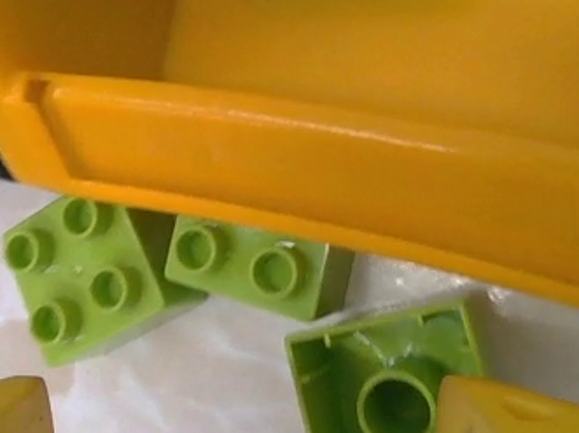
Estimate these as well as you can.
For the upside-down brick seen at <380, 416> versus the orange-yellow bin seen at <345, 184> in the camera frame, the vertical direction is down.
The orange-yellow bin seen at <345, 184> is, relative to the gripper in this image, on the right.
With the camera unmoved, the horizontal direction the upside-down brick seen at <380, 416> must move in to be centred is left.
